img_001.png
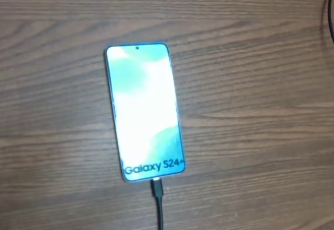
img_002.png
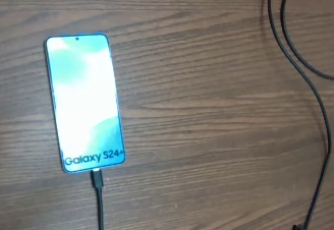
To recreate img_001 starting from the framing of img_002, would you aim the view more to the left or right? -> left
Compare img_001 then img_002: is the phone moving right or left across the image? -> left
